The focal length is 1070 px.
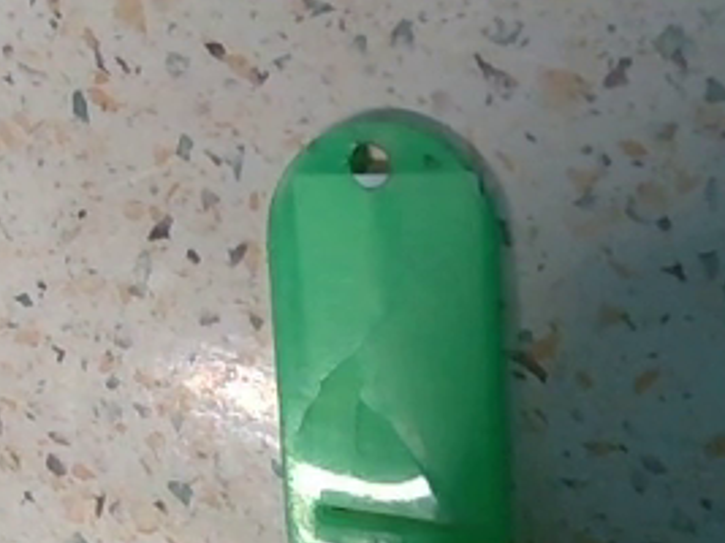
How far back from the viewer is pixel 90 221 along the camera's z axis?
11.1cm

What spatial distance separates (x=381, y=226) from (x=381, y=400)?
0.053ft

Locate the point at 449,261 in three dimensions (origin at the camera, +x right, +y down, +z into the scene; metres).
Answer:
(0.008, -0.001, 0.093)

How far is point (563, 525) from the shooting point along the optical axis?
3.80 inches

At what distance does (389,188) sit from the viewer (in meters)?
0.094

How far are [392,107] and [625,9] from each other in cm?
2.2

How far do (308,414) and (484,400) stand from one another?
1.8 centimetres

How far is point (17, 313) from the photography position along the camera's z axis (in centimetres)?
11.8

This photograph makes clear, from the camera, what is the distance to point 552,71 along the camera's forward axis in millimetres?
87

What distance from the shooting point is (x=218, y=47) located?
10.0cm

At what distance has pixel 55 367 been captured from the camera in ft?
0.385

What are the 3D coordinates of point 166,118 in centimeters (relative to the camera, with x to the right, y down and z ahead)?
(-1.9, -1.5, 10.4)

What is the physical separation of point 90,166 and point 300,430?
0.113 ft

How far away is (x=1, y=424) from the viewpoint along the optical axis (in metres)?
0.123

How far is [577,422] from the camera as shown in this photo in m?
0.094

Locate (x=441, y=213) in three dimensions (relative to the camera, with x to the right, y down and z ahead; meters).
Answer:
(0.007, -0.005, 0.093)

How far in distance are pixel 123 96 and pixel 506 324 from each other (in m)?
0.044
